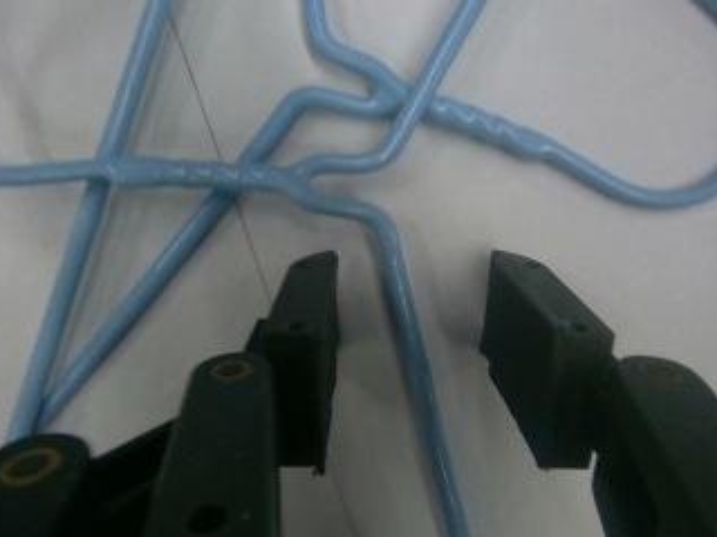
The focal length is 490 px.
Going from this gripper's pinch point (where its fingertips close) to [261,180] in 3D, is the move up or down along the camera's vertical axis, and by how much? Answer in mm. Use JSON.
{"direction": "up", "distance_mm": 26}

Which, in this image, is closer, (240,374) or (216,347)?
(240,374)

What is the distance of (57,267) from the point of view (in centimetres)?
11.4

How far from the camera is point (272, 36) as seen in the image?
0.358 ft

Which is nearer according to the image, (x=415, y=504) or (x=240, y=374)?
(x=240, y=374)

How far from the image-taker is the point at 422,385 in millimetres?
109

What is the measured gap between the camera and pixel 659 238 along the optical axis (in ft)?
0.352

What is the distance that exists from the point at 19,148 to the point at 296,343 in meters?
0.090

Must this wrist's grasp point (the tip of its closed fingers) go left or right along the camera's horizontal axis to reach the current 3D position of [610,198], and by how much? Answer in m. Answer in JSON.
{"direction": "right", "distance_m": 0.045}

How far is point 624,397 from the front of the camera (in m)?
0.060

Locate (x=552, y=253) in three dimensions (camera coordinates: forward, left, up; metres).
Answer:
(0.108, -0.044, 0.003)

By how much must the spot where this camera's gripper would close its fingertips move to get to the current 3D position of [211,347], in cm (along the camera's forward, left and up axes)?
(0.0, 4.5, -1.2)

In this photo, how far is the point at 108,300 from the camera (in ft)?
0.371

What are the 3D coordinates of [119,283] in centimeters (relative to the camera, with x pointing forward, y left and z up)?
(11.3, 5.5, -0.3)

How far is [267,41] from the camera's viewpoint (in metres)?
0.109

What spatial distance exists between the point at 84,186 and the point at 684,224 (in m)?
0.137

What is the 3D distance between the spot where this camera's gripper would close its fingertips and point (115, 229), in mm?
69

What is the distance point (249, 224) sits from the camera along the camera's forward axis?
0.111 m

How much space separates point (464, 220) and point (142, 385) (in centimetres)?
8.3

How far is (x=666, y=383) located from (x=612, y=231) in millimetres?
55

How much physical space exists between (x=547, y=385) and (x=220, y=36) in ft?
0.325

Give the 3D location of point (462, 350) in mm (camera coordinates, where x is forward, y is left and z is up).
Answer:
(110, -24, -19)

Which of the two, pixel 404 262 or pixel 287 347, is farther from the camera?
pixel 404 262

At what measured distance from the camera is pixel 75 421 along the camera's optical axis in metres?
0.114
